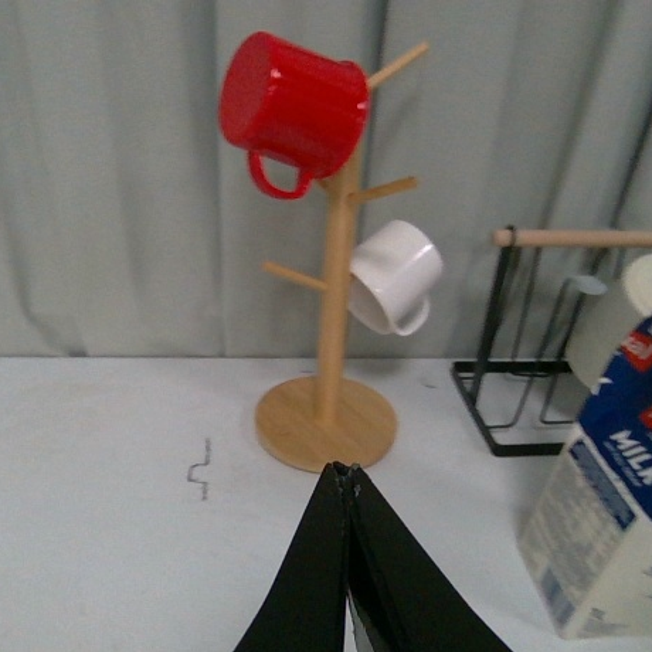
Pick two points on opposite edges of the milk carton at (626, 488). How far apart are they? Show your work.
Actual size: about 17.7 cm
Endpoints: (626, 336), (626, 634)
Size in the image = 634 - 336 = 298 px
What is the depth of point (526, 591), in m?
0.373
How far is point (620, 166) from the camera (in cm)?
47.1
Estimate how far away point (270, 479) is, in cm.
45.5
